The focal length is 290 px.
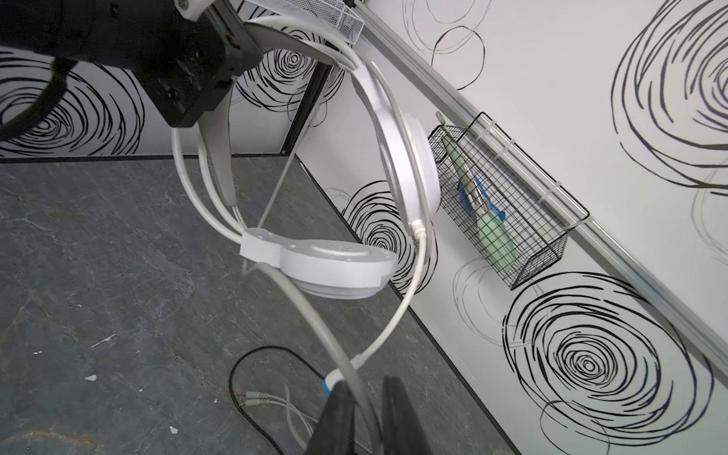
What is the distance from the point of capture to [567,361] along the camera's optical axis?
59.1 cm

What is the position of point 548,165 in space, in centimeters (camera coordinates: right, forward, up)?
(34.8, 54.4, 11.0)

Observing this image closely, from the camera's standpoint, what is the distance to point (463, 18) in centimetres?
59.2

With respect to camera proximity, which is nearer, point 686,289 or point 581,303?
point 686,289

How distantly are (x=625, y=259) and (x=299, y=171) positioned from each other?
76.8 centimetres

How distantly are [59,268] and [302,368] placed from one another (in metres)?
0.38

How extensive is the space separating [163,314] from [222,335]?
9.1 centimetres

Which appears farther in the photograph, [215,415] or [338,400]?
[215,415]

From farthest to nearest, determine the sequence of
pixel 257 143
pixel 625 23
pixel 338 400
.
1. pixel 257 143
2. pixel 625 23
3. pixel 338 400

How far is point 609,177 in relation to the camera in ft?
1.62

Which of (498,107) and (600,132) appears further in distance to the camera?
(498,107)

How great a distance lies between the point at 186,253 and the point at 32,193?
0.750ft

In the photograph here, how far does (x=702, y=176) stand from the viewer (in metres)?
0.43

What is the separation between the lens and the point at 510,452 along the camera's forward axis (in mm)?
639

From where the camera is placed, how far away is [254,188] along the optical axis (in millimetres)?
725

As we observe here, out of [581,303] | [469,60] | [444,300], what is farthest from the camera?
[444,300]

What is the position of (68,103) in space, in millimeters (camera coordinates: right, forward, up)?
(-524, 518, 206)

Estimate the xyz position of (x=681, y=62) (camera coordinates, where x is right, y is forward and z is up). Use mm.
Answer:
(466, 419, 226)

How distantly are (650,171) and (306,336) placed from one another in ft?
2.10

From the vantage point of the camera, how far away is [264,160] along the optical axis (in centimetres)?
81.4

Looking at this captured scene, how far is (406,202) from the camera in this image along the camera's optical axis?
212 millimetres

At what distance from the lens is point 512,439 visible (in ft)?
2.23

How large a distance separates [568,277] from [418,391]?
371 mm
